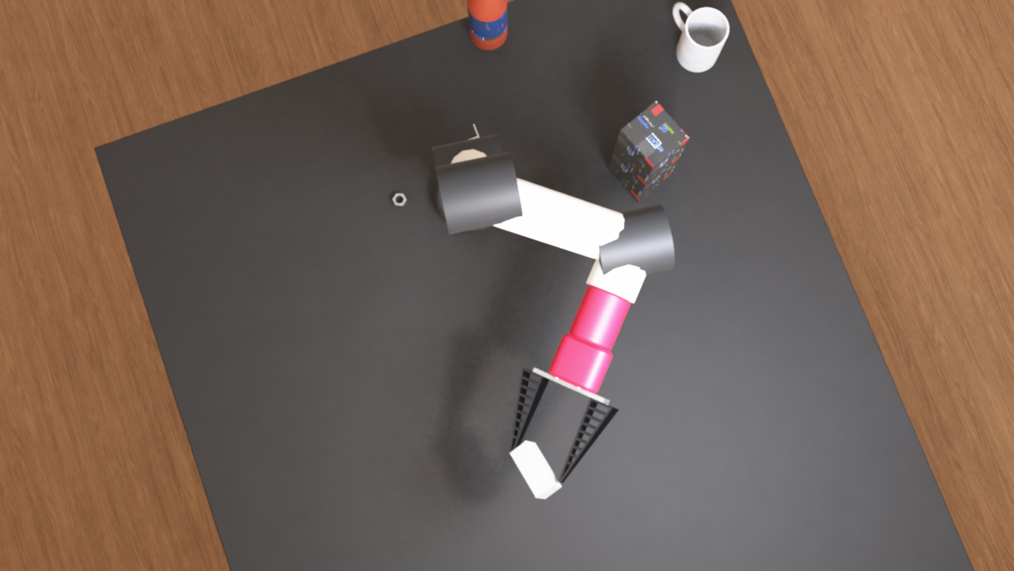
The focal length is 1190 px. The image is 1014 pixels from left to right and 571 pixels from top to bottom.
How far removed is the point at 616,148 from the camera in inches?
68.69

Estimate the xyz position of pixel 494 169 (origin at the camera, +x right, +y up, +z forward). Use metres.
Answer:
(-0.015, 0.142, 1.454)

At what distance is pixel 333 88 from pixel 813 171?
4.536ft

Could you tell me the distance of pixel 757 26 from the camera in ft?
9.523

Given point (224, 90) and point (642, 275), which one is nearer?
point (642, 275)

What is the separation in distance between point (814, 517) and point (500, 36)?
875 millimetres

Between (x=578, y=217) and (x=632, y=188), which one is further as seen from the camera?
(x=632, y=188)

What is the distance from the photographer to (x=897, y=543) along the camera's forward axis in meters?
1.769

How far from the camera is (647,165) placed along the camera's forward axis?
1.670 m

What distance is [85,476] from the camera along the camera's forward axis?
271.8 centimetres

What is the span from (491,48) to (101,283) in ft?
4.406

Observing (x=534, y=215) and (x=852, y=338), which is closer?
(x=534, y=215)

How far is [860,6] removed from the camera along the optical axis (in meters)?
2.911

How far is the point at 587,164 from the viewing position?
6.132 ft

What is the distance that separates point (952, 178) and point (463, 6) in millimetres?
1244

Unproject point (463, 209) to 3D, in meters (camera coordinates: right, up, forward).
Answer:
(-0.052, 0.092, 1.450)

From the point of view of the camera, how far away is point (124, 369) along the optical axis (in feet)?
9.055

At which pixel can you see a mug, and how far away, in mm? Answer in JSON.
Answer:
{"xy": [703, 33], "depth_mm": 1897}
